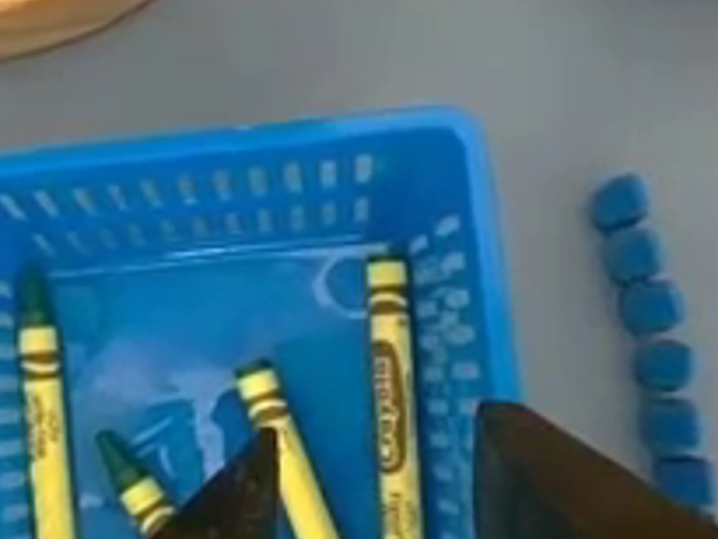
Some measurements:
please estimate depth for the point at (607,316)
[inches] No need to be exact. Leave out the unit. 10
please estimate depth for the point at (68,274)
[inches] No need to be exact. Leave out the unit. 10
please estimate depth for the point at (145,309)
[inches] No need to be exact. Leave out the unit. 10
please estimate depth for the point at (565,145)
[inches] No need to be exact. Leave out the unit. 11
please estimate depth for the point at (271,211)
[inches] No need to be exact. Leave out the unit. 9
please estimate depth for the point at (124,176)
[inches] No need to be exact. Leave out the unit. 8
